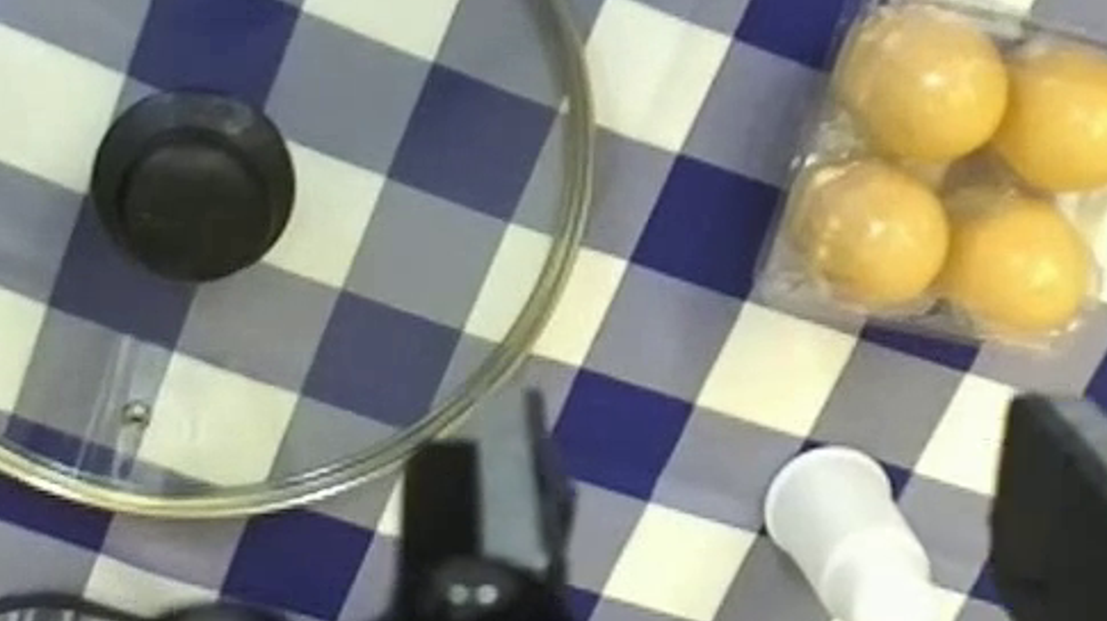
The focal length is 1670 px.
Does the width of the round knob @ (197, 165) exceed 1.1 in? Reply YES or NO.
YES.

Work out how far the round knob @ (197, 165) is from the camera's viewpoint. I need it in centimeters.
48.4 cm.

